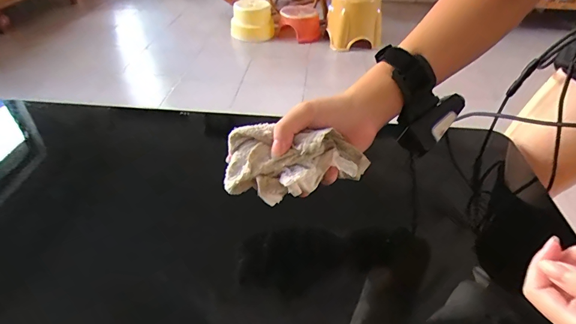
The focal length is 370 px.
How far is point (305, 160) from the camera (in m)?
0.300
